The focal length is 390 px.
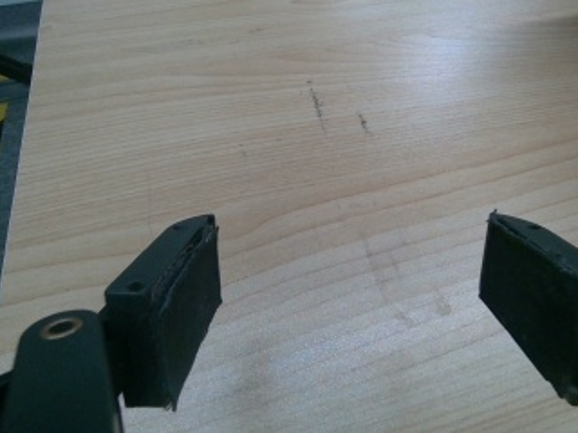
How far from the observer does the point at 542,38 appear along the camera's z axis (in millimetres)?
241

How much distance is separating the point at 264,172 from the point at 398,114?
0.08m

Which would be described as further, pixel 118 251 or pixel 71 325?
pixel 118 251

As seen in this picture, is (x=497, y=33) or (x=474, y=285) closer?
(x=474, y=285)

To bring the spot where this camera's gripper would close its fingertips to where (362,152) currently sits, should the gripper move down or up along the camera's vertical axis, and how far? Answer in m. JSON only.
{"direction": "up", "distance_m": 0.040}

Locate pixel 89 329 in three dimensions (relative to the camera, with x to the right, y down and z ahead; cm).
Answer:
(-3.2, 1.8, 6.5)

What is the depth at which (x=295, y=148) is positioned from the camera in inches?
7.81

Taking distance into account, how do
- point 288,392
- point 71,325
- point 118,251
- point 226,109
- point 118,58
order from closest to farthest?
point 71,325, point 288,392, point 118,251, point 226,109, point 118,58

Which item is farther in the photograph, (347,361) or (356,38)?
(356,38)

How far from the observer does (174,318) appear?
0.07 metres

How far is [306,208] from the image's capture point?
0.18 metres

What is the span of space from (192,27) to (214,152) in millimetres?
104

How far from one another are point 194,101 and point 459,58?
160 mm

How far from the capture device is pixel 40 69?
230mm

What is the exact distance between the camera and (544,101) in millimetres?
213

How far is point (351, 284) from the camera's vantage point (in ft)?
0.53

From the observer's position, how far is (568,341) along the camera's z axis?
7.0 centimetres

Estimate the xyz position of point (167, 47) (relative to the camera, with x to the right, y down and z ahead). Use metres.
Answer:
(-0.073, -0.102, 0.239)

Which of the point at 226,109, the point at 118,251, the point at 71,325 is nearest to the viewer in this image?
the point at 71,325

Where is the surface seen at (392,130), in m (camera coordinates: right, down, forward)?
(0.055, -0.045, 0.203)

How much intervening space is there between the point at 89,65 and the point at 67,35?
0.04 metres

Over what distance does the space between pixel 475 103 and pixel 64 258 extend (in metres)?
0.22

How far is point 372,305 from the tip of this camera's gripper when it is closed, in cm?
5.5

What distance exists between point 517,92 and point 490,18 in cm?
7.1

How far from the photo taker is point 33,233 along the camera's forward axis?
0.17 metres

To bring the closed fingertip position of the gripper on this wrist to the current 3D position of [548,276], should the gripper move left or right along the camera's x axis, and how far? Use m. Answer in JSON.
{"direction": "right", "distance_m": 0.036}

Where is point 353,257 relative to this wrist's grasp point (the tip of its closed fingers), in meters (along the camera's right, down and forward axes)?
(0.012, 0.010, 0.055)
